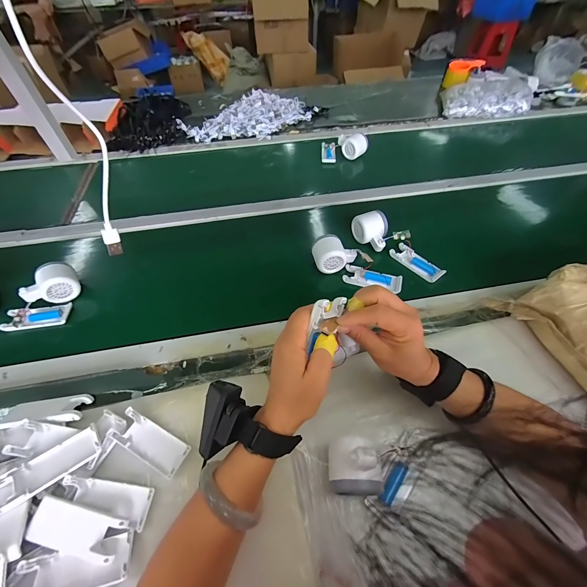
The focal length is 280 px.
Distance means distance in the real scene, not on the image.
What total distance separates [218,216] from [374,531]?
0.635 meters

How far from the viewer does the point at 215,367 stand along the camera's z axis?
43.4 centimetres

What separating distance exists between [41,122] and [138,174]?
9.91 inches

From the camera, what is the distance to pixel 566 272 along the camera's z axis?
1.324 feet

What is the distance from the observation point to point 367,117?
1.073 meters

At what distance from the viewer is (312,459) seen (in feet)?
1.160

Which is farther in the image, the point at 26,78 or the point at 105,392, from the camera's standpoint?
the point at 26,78

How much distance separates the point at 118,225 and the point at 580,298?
82.6cm

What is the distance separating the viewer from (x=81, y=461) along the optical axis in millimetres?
337

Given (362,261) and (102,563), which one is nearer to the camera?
(102,563)

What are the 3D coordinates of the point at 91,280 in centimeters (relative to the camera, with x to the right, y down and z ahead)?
(-40.0, -2.6, 55.9)

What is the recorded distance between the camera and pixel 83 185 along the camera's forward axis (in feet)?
2.499

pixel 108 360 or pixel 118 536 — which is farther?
pixel 108 360

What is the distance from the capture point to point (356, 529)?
12.32 inches

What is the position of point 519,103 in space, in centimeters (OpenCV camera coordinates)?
(71.7, -60.0, 89.4)

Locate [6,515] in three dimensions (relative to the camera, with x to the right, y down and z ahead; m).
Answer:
(-0.300, 0.232, 0.296)

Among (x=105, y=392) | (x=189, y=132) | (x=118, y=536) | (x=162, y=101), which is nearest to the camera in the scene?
(x=118, y=536)

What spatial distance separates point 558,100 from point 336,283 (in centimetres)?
116.6

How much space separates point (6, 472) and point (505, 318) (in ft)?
2.310

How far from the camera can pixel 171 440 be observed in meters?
0.353

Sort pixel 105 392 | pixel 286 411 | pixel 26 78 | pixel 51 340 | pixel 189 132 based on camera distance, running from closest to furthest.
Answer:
pixel 286 411, pixel 105 392, pixel 51 340, pixel 26 78, pixel 189 132

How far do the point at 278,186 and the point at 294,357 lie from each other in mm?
659

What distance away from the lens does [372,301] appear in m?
0.300
